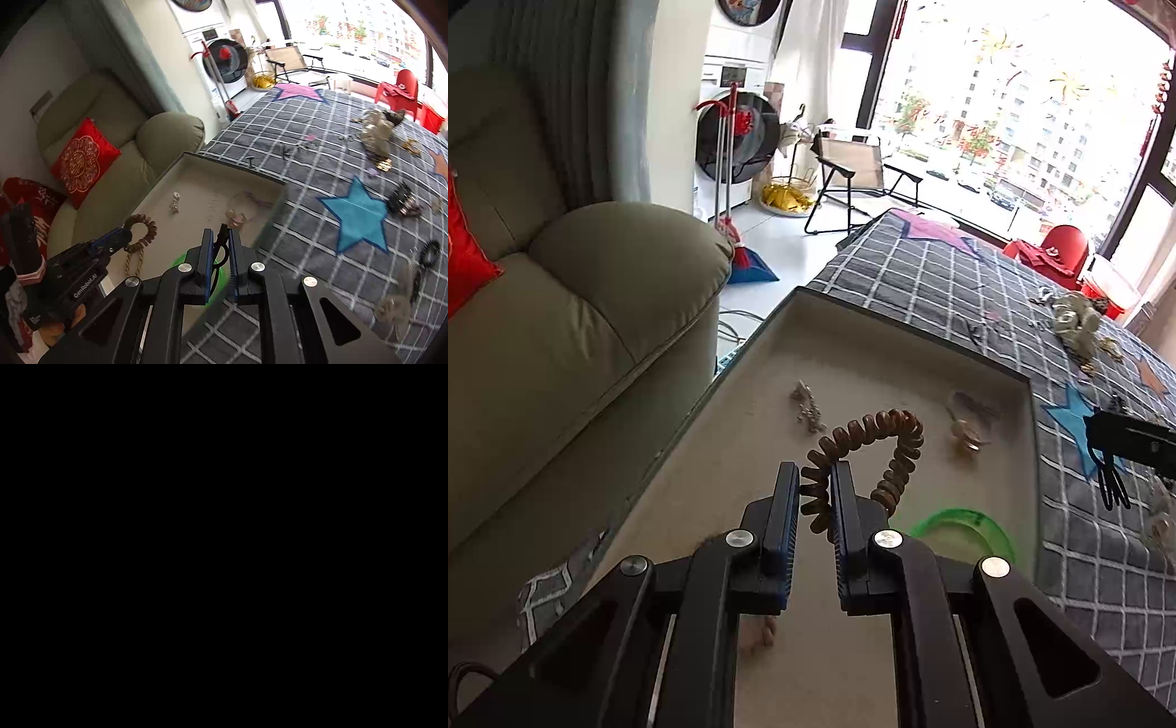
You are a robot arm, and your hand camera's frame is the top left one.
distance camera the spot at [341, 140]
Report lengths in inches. 10.3 inches
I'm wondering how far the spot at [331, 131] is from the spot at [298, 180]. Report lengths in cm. 15.7 centimeters
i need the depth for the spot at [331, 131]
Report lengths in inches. 11.1 inches
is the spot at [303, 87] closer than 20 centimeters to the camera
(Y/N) N
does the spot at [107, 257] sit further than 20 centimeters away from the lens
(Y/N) N
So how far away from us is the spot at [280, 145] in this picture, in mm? 299 millimeters
